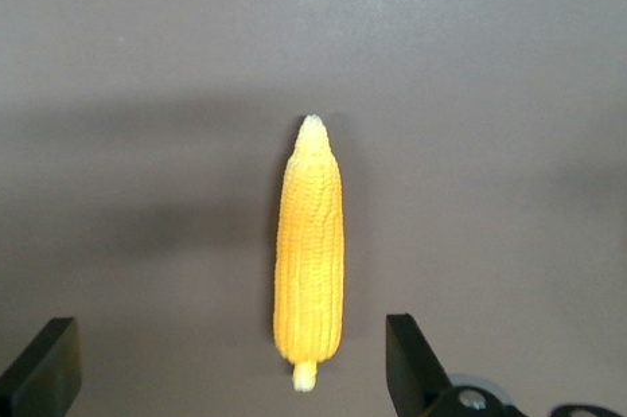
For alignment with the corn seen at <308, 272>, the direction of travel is right.
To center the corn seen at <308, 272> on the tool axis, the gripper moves 4.2 cm right and 6.5 cm down.
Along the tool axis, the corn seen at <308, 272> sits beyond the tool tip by 20.5 cm.
